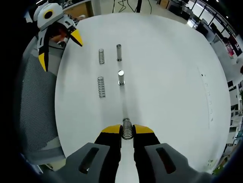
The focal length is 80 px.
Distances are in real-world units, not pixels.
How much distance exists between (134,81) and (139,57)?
82 millimetres

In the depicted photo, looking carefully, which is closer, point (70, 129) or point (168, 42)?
point (70, 129)

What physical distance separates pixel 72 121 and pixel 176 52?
0.42m

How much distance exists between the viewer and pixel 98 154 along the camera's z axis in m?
0.04

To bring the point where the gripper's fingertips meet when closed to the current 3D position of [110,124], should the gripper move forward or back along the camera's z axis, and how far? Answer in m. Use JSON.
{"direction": "forward", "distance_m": 0.051}

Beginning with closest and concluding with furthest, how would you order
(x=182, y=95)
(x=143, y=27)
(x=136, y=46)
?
(x=182, y=95) < (x=136, y=46) < (x=143, y=27)

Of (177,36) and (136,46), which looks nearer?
(136,46)

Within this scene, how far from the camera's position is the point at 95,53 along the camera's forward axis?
0.757 feet

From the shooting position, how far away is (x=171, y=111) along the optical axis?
188 mm

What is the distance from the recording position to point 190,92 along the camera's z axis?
204 mm

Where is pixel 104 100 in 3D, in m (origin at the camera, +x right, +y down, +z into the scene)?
(-0.049, 0.025, 0.192)

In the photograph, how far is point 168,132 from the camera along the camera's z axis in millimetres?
172

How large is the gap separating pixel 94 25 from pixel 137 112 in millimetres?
429

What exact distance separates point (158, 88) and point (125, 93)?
3.48 inches

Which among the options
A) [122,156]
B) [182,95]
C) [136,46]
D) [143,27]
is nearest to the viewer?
[122,156]

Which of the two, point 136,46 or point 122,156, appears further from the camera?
point 136,46

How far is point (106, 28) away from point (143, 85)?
0.981 feet

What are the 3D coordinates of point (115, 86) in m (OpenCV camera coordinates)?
(-0.024, -0.010, 0.203)

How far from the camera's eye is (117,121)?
0.588ft

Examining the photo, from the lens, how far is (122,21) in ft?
0.97

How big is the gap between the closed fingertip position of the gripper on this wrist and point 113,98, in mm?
85

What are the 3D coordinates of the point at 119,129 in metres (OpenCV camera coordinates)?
(-0.006, 0.049, 0.092)

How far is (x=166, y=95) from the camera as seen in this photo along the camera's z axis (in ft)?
0.66

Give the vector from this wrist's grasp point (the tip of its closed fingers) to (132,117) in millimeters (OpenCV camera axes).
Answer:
(16, 3, 58)

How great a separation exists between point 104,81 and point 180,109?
0.23 meters

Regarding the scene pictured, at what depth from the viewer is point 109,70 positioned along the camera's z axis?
0.705ft

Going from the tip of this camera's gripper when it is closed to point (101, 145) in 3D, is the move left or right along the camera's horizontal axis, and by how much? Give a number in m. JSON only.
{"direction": "left", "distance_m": 0.024}
